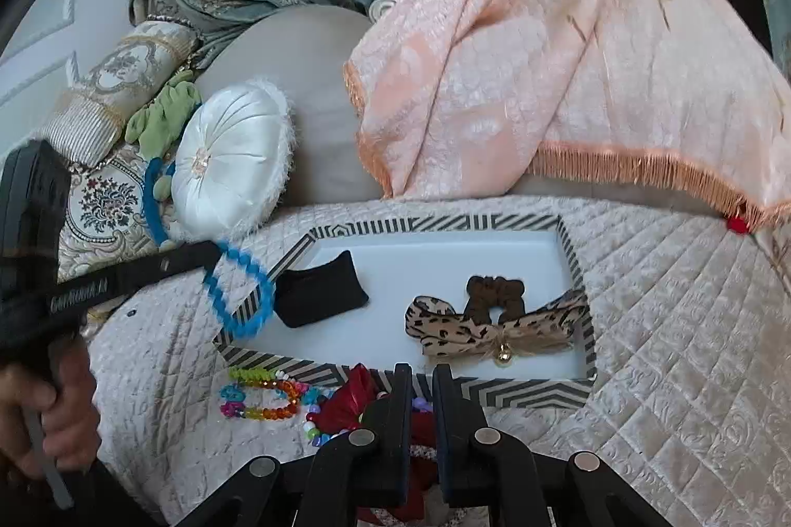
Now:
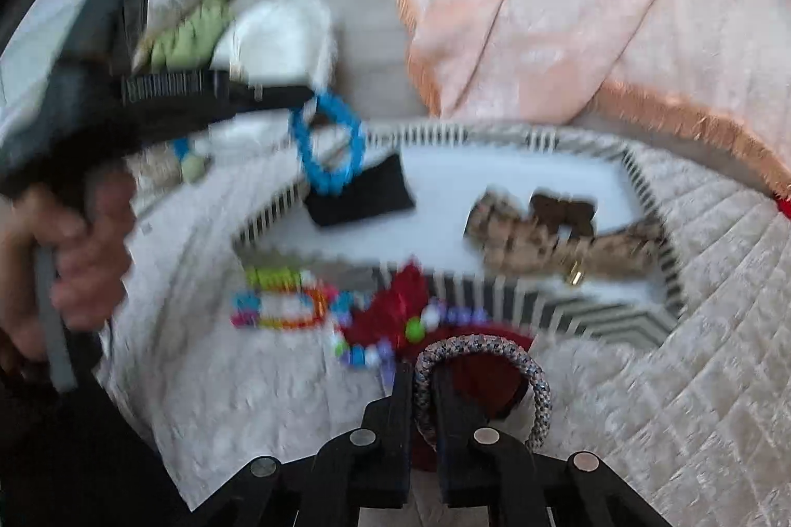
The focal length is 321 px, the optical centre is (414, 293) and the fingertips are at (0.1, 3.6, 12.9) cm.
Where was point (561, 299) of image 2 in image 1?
[482, 383]
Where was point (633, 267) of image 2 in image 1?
[557, 337]
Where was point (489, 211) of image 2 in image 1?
[420, 312]
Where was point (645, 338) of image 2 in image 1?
[567, 402]
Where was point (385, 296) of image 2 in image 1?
[343, 391]
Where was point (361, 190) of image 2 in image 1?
[318, 287]
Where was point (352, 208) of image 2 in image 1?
[313, 306]
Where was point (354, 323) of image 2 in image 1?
[322, 413]
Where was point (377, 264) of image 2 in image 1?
[334, 365]
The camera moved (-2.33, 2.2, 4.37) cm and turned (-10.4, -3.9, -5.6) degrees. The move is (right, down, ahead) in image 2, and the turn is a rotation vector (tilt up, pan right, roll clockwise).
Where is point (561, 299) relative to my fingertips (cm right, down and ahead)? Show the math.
Match in image 1: (482, 383)
Lens distortion: too large to triangulate
Depth ~ 15.2 cm
Right of the camera ~ 7.5 cm
Down from the camera ~ 0.3 cm
Offset = (right, down, depth) - fingertips = (7.5, 0.3, 15.2) - (0.1, 3.6, 12.9) = (7.4, -3.3, 2.3) cm
Between the fingers? no
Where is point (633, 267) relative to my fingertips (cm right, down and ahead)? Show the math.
Match in image 1: (557, 337)
Lens distortion: too large to triangulate
Depth ~ 17.5 cm
Right of the camera ~ 14.4 cm
Down from the camera ~ -1.7 cm
Offset = (right, down, depth) - fingertips = (14.4, -1.7, 17.5) - (0.1, 3.6, 12.9) = (14.3, -5.3, 4.6) cm
Between the fingers? no
